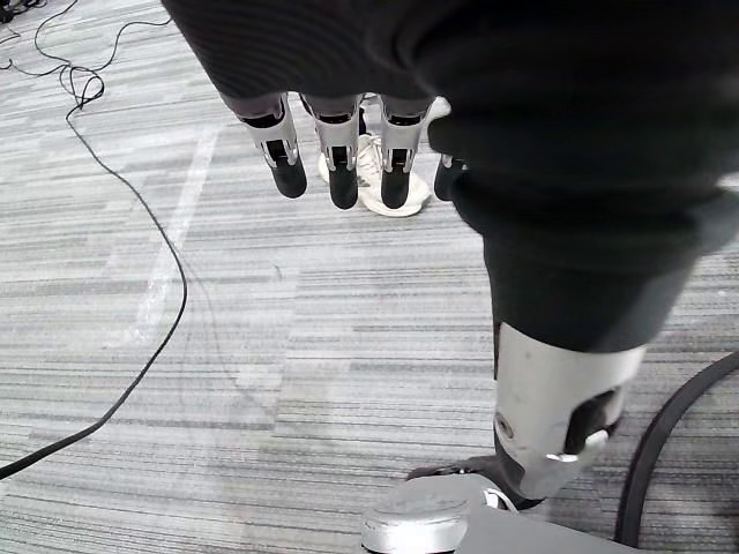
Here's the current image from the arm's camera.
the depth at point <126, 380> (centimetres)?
64.2 centimetres
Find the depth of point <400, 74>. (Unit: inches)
2.8 inches
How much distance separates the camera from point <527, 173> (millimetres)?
62 millimetres
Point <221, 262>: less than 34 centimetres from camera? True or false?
false
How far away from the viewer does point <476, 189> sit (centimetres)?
7.3 centimetres
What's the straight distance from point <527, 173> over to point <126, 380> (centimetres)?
78.3 centimetres
